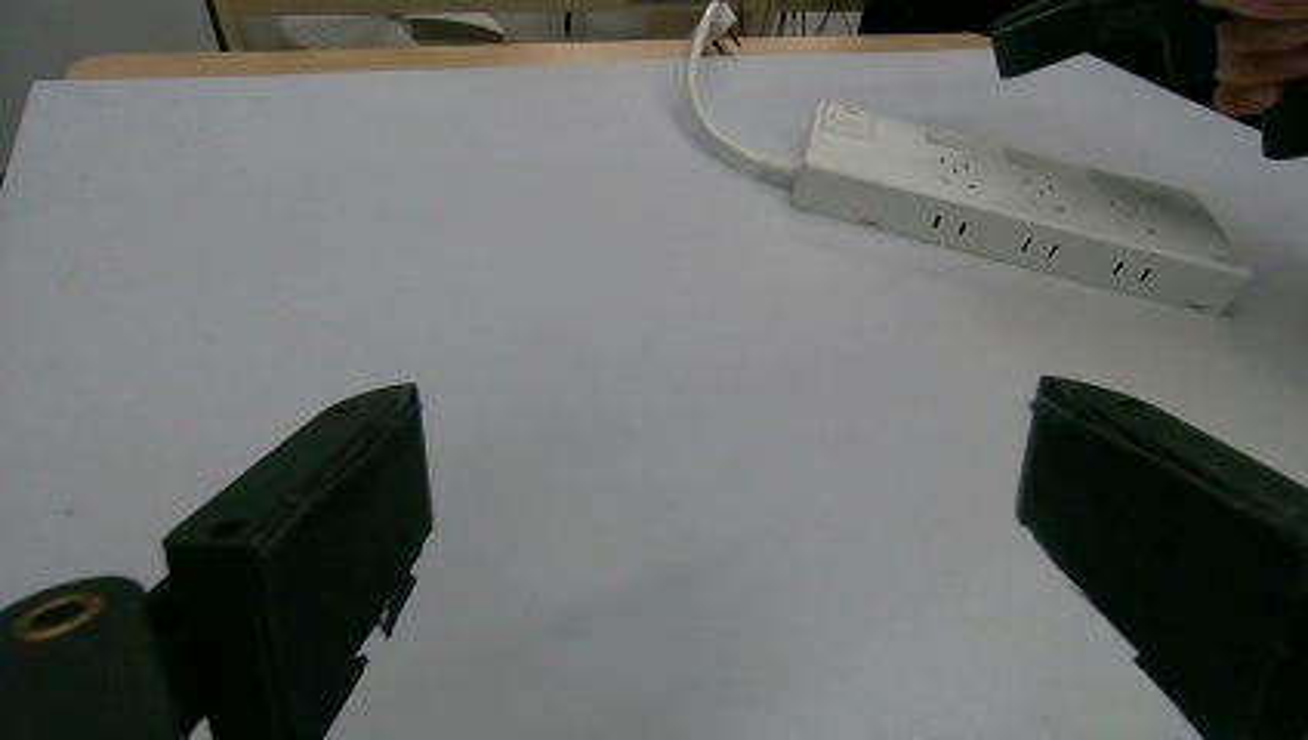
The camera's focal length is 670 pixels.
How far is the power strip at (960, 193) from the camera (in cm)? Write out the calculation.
Physical size: about 20.7 cm
Edges: (807, 155), (1241, 263)
Size in pixels = sqrt((1241 - 807)^2 + (263 - 155)^2) = 447 px
Distance = focal length * physical size / size in pixels = 670 * 20.7 / 447 = 31.0 cm
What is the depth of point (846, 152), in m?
0.339
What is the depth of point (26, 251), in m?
0.242
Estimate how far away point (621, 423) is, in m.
0.219
